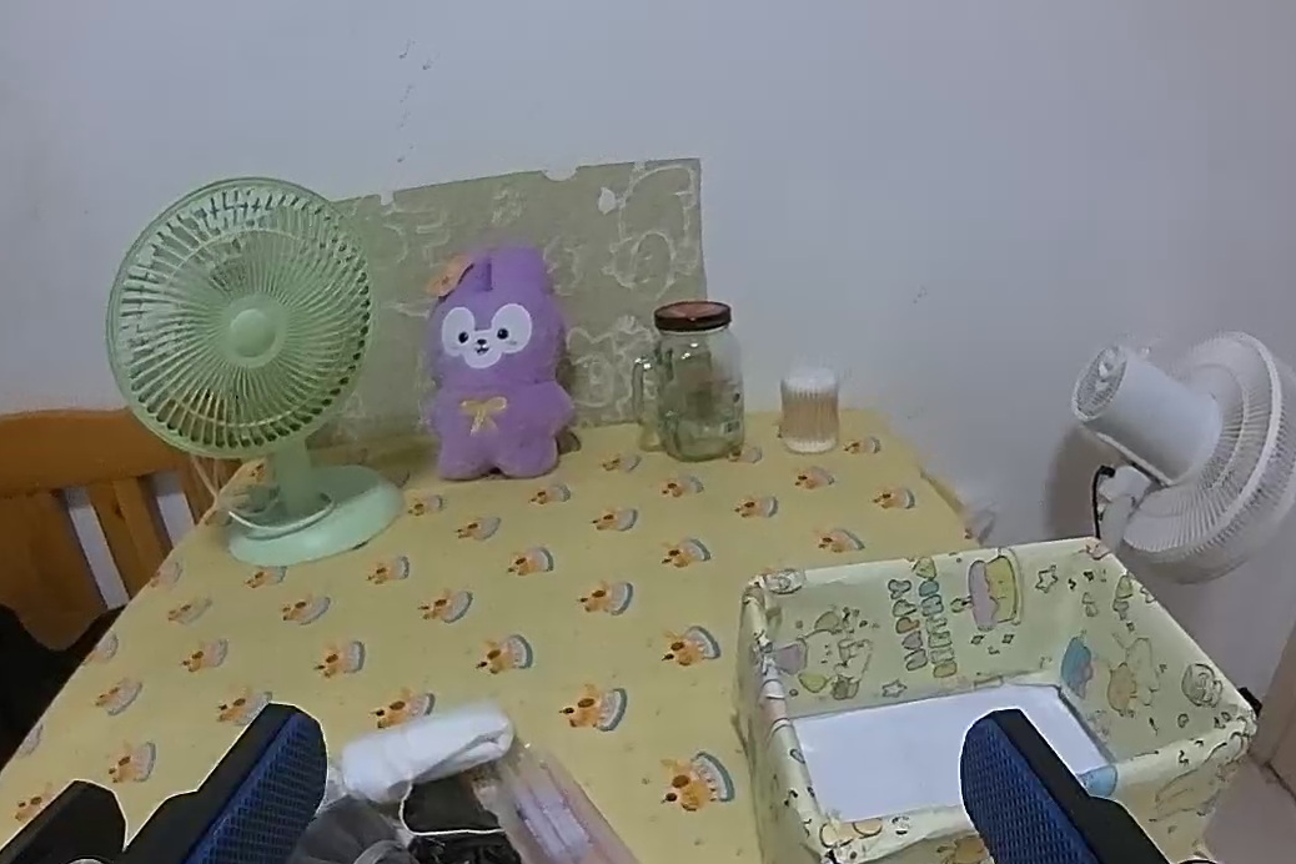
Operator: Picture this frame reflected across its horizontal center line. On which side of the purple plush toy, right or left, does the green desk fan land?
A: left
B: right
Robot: A
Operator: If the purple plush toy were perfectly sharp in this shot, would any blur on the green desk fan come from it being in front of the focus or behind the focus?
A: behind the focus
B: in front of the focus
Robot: B
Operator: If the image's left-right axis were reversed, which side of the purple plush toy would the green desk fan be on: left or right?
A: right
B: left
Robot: A
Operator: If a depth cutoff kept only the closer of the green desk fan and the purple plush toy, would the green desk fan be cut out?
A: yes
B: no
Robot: B
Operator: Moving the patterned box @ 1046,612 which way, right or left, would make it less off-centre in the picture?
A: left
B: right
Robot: A
